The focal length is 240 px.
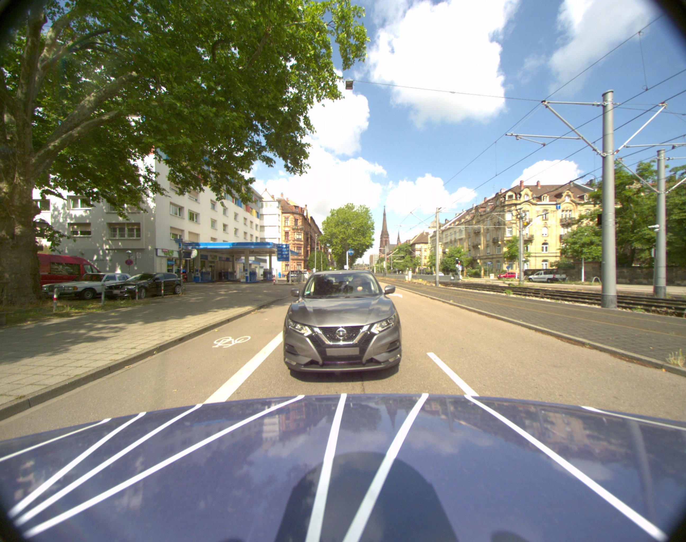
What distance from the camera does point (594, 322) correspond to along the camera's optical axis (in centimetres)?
662

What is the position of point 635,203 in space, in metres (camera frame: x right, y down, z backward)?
(34.53, -8.33, -28.57)

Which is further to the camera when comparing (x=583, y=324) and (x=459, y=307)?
(x=459, y=307)

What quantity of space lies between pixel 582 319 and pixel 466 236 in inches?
2811

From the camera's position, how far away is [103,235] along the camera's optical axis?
24.8 meters

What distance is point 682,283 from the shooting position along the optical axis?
21.4 m

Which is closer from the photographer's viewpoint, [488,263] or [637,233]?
[637,233]

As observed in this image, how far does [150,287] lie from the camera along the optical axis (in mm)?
12988

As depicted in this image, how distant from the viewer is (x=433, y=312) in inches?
355

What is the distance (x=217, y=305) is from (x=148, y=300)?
474cm

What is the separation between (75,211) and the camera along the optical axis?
24.8 meters

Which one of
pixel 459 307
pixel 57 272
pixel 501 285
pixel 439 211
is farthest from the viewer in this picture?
pixel 501 285

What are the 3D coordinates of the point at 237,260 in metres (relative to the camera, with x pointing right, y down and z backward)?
(-19.43, -2.35, -43.94)

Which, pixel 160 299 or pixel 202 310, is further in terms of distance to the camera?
pixel 160 299

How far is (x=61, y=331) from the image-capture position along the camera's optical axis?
6341 millimetres

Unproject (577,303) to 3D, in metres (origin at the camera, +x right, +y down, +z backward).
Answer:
(10.50, 1.35, -10.83)

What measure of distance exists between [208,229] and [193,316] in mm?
30278

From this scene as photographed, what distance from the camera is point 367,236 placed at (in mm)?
65760

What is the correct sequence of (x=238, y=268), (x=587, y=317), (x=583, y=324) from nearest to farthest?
(x=583, y=324) < (x=587, y=317) < (x=238, y=268)

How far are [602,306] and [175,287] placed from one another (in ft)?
67.6

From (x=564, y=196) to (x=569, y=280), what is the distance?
3631cm

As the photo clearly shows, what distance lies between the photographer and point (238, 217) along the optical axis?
44.7 m

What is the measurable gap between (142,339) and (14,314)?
6.56 meters
